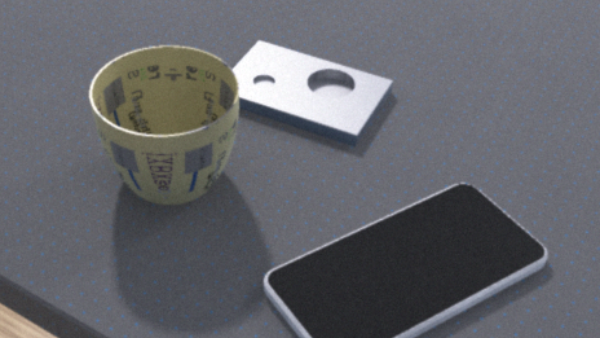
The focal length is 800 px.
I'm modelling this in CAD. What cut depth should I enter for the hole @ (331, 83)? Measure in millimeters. 8
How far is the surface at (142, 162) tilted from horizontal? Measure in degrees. 85
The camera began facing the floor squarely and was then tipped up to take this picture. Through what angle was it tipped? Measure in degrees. 48
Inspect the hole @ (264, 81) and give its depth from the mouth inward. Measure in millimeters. 3
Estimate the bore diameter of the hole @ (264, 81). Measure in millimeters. 16
